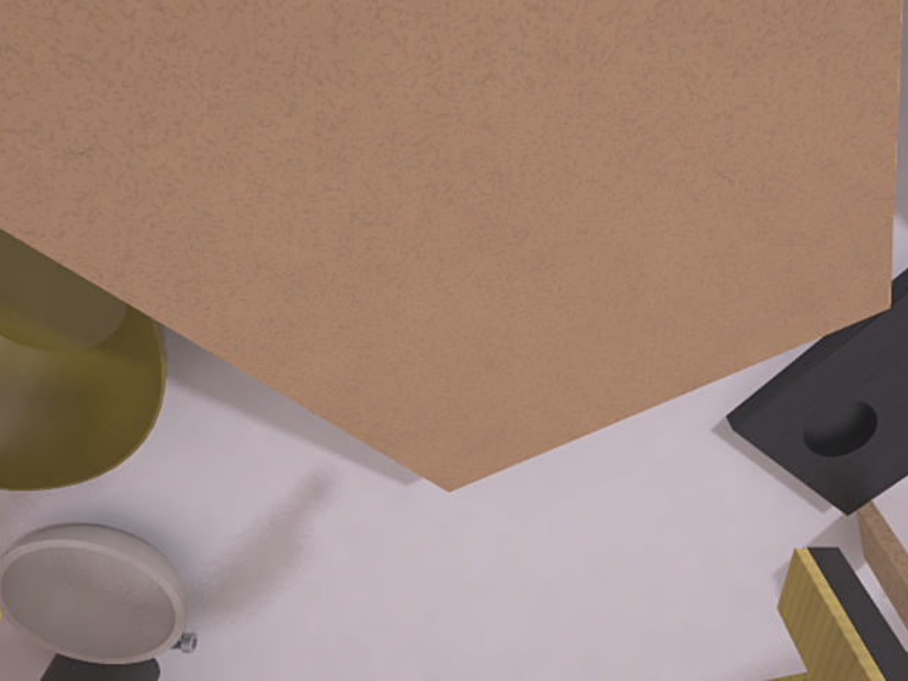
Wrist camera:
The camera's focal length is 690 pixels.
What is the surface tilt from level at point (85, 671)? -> about 89 degrees
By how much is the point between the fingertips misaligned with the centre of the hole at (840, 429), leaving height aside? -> about 0.182 metres
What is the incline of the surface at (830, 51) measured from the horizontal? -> about 26 degrees
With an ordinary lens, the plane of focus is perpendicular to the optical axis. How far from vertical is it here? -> about 59 degrees
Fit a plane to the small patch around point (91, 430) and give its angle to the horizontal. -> about 57 degrees
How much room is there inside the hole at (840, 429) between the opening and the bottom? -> about 0.007 metres
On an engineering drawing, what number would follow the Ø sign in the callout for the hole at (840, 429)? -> about 0.029 metres
